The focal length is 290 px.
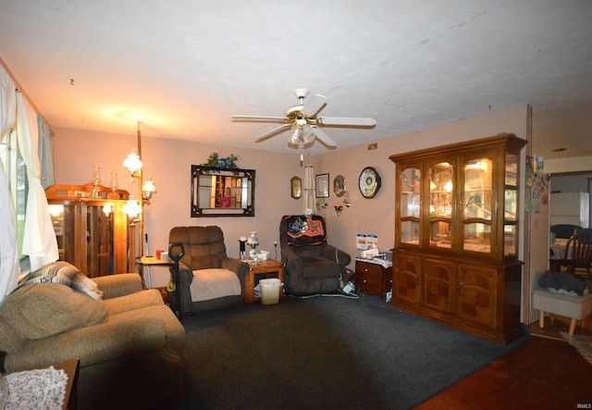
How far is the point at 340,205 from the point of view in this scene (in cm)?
537

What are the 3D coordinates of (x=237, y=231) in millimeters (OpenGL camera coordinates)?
(-1055, -482, -5219)

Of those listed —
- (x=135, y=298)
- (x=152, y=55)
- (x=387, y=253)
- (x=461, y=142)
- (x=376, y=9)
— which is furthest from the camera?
(x=387, y=253)

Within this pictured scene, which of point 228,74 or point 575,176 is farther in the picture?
point 575,176

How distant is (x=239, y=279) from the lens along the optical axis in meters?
3.86

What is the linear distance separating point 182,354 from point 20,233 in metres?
1.74

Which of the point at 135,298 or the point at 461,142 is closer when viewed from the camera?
the point at 135,298

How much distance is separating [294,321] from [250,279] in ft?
3.00

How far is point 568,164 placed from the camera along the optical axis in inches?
237

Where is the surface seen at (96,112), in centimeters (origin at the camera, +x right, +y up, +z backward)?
(-228, 106, -332)

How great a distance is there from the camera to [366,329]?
3.17 m

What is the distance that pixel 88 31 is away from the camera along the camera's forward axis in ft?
5.80

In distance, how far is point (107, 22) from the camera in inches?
66.2

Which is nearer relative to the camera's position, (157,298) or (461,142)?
(157,298)

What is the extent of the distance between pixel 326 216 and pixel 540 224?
323 centimetres

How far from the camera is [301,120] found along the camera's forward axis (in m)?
2.32

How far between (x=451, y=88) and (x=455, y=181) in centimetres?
110

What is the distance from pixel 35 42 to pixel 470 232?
4112 millimetres

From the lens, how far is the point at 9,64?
2186 millimetres

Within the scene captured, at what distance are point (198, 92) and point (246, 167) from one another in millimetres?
2589

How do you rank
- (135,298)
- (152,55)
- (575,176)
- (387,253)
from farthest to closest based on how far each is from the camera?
(575,176), (387,253), (135,298), (152,55)

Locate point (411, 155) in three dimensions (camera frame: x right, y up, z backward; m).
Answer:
(1.46, 0.63, -3.70)

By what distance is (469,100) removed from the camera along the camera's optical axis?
2.93 meters
